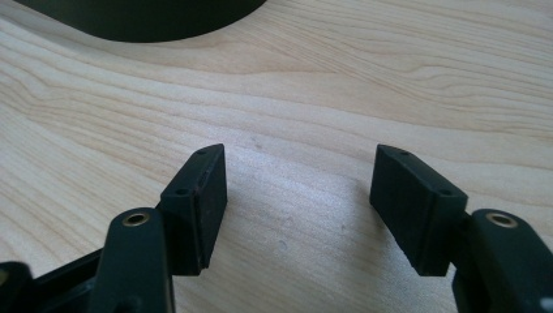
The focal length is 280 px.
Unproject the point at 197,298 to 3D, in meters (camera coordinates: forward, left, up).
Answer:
(0.092, 0.026, -0.046)

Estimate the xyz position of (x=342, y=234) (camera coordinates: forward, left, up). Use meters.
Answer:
(0.102, -0.024, -0.028)

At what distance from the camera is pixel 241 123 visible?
0.126m

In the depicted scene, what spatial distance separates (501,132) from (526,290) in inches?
3.95

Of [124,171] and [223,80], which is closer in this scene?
[124,171]

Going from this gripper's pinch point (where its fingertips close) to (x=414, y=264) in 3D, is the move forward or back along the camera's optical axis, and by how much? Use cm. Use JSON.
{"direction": "back", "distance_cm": 4.0}

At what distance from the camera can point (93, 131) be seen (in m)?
0.124

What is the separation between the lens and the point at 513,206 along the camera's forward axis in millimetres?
107

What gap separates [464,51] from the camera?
14.8 centimetres

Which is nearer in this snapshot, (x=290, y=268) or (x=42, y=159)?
(x=290, y=268)

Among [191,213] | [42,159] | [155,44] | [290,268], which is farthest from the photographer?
[155,44]

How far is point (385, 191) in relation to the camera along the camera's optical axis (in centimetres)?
8.6

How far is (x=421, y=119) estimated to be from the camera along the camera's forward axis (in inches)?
4.98

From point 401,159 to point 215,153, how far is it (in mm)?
54

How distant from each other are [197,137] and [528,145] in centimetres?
14.1

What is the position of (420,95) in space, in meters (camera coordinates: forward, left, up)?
(0.133, -0.068, 0.028)

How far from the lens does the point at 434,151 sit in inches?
4.66

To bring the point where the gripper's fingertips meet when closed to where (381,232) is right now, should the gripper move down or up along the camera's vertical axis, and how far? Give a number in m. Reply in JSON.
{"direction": "down", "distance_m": 0.021}

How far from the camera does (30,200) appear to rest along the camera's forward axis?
0.355 feet

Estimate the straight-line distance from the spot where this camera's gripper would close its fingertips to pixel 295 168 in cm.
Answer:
0.3

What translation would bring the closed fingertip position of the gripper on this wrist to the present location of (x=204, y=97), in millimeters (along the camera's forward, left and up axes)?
(20, 42, 34)

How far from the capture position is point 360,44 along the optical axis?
0.150 metres

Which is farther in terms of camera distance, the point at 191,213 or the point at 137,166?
the point at 137,166

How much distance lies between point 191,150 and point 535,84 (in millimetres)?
166

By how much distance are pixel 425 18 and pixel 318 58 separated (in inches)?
2.81

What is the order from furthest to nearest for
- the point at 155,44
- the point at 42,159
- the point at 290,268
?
1. the point at 155,44
2. the point at 42,159
3. the point at 290,268

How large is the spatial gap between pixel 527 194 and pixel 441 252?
70 mm
